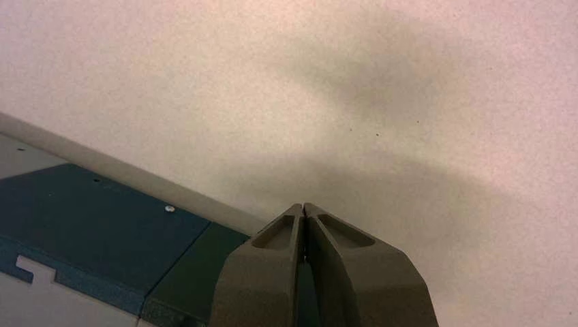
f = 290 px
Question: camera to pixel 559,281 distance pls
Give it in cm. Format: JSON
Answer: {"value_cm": 18.4}

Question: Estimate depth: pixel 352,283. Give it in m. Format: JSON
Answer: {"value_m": 0.071}

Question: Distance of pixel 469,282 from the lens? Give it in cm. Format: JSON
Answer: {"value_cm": 18.9}

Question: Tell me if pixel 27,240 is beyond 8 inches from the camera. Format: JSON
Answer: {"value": false}

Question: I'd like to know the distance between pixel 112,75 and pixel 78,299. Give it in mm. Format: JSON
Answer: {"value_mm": 136}

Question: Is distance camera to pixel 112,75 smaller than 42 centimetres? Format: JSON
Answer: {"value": true}

